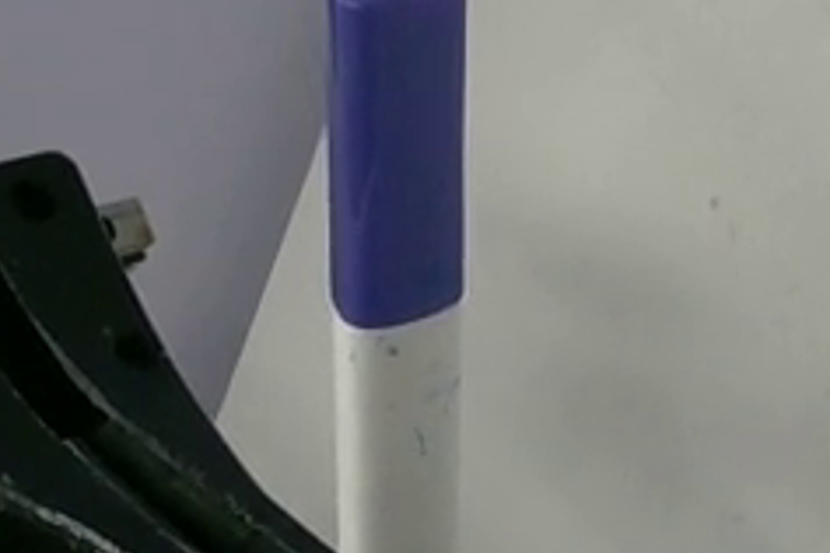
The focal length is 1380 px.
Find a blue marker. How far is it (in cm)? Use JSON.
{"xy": [393, 15], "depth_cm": 11.0}
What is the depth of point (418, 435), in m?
0.131
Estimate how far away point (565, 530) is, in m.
0.407
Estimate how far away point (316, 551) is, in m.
0.173
